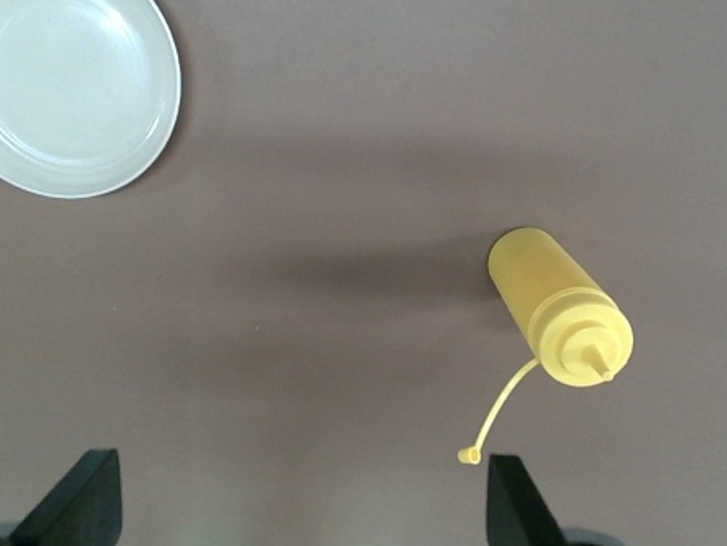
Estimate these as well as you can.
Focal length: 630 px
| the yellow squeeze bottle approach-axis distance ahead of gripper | 23.1 cm. |
